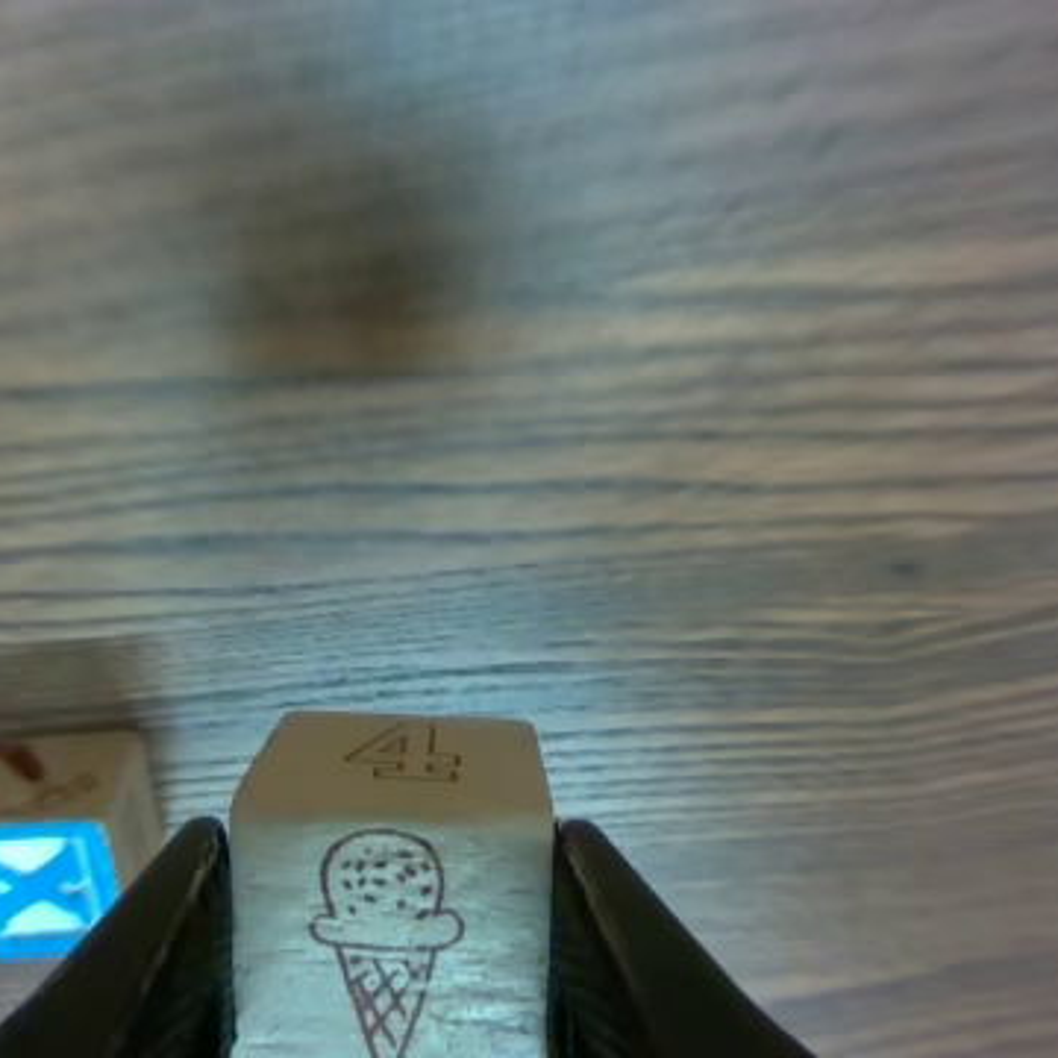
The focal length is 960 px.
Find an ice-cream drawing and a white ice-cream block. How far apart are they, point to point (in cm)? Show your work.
Ice-cream drawing: pixel (386, 924), depth ~ 8.8 cm
White ice-cream block: pixel (392, 806), depth ~ 8.9 cm
Gap across the image ~ 1.1 cm
Depth gap = 8.9 - 8.8 = 0.1 cm
Straight-line distance = sqrt(gap across the image**2 + depth gap**2) = sqrt(1.1**2 + 0.1**2) = 1.1 cm
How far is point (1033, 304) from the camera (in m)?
0.169
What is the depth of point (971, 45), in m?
0.155
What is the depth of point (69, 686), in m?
0.194
